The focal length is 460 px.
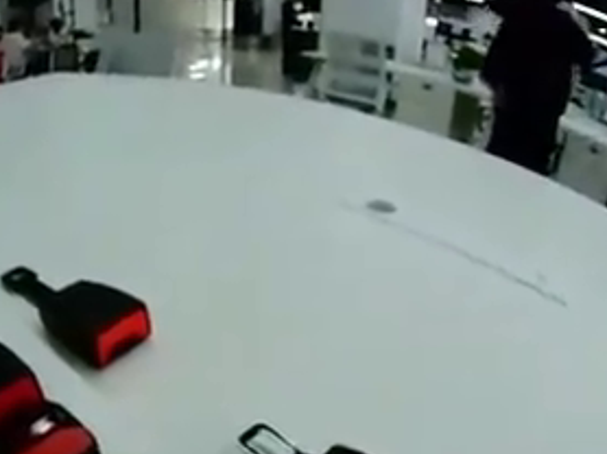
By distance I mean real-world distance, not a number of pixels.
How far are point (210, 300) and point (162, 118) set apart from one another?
0.65 metres

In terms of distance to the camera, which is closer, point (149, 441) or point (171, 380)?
point (149, 441)

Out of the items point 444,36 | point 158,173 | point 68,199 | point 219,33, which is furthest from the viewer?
point 219,33

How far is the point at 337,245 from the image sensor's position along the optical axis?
47.7 cm

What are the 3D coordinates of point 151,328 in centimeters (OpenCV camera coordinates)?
(-10.9, 7.3, 31.7)

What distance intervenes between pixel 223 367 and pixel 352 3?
5291mm

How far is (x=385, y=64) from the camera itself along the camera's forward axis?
3086 mm

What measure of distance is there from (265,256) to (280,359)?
141 millimetres

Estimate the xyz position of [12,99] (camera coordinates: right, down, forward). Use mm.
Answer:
(-841, -438, 1182)

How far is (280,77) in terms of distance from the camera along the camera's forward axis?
16.329 ft

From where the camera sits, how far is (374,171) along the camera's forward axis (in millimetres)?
733

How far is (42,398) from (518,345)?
0.38m

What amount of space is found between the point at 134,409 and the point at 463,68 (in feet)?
12.56

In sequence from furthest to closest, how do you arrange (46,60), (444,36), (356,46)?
1. (444,36)
2. (46,60)
3. (356,46)

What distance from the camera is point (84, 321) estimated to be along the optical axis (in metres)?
0.27

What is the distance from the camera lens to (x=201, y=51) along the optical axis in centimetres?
537.9

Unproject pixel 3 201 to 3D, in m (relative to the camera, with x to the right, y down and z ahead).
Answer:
(-0.367, -0.047, 0.494)

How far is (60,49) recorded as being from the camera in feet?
15.18

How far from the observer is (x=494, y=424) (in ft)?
0.94

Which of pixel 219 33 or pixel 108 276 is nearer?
pixel 108 276

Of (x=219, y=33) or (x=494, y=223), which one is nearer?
(x=494, y=223)

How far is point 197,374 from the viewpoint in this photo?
28.4 cm

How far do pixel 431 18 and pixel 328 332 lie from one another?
571.1cm
